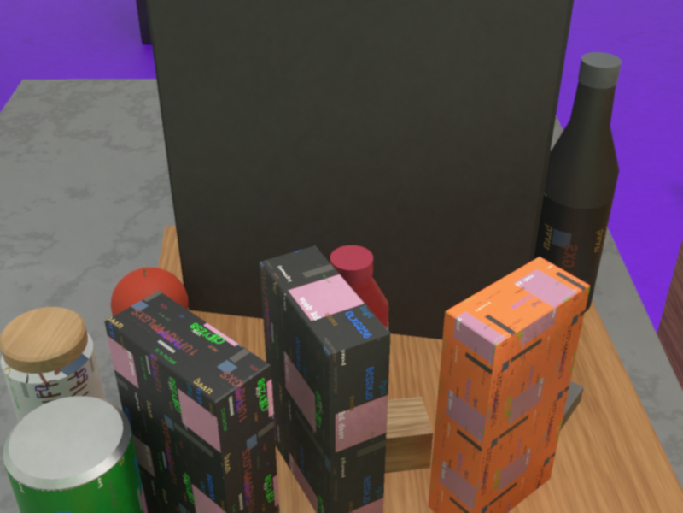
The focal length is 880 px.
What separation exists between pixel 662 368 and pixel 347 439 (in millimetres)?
322

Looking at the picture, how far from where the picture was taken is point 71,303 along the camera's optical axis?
0.80 m

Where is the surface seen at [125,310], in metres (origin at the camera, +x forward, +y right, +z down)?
(0.521, -0.128, 0.032)

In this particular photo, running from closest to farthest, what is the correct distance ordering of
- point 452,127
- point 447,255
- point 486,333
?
point 486,333 → point 452,127 → point 447,255

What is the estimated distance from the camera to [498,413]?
20.91 inches

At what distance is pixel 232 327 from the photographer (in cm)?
77.6

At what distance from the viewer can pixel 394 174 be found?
676mm

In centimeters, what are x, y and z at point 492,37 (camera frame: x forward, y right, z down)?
(60.0, 10.3, -14.9)

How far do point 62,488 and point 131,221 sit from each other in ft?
1.49

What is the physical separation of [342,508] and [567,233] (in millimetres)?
305

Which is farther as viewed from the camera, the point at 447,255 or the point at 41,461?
the point at 447,255

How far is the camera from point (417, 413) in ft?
2.10

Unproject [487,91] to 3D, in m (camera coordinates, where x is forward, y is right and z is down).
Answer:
(0.623, 0.104, -0.117)

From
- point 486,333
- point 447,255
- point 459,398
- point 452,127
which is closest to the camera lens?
point 486,333

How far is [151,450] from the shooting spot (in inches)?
21.73

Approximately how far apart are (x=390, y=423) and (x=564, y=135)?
0.27 m

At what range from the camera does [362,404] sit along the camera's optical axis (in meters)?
0.54

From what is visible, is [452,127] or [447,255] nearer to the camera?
[452,127]

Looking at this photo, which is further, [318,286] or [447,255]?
[447,255]

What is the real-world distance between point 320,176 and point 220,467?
27.2 centimetres

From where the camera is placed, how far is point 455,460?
0.57m

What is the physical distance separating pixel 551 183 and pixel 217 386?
37.2 centimetres

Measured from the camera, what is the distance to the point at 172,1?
0.63m
